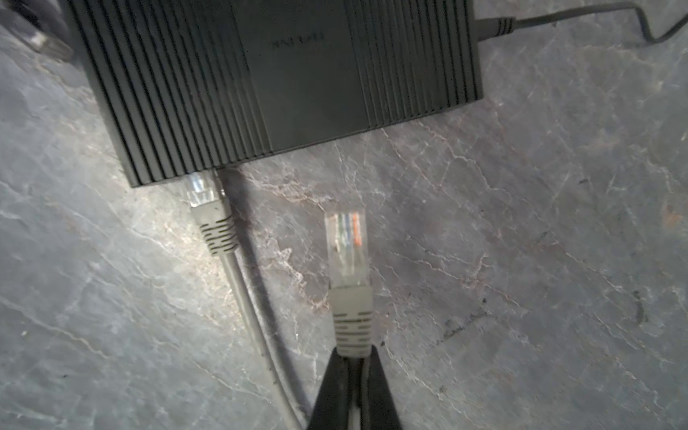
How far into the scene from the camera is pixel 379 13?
3.87 inches

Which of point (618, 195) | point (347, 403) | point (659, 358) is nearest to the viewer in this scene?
point (347, 403)

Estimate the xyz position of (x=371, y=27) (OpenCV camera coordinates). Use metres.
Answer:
(0.010, -0.066, 0.099)

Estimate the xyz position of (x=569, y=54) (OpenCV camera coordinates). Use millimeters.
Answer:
(121, -81, 139)

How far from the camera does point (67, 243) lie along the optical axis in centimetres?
12.3

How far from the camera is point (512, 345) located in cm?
17.0

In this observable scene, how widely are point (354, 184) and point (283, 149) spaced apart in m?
0.044

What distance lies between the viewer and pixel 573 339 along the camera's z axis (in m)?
0.177

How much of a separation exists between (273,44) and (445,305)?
150mm

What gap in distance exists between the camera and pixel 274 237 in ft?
0.443

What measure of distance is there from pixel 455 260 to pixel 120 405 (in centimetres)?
18.8

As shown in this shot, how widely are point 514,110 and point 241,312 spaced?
17.1 cm

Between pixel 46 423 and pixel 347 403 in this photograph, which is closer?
pixel 347 403

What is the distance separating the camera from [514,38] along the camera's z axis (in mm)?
134

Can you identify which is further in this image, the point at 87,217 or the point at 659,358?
the point at 659,358

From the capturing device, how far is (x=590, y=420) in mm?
194

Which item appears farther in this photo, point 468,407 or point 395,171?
point 468,407

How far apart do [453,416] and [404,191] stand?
14.2 centimetres

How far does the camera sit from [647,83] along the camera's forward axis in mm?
150

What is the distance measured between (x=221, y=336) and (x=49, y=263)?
79mm

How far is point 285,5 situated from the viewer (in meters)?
0.094

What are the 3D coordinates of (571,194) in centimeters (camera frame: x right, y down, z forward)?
(13.5, -1.1, 15.6)

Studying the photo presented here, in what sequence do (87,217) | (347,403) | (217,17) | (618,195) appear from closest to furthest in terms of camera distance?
(347,403) → (217,17) → (87,217) → (618,195)
